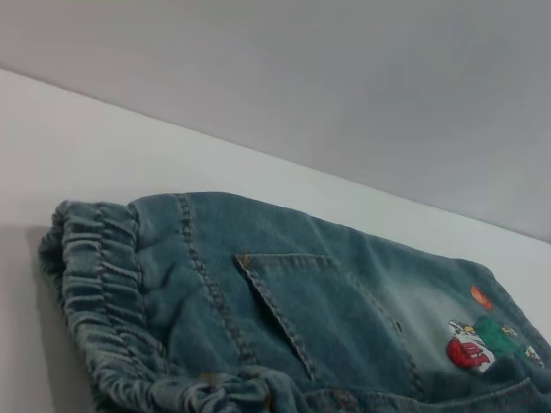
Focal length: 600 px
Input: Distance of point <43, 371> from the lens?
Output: 25.0 cm
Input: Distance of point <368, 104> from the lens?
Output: 57.2 cm
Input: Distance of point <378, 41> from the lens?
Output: 51.3 cm
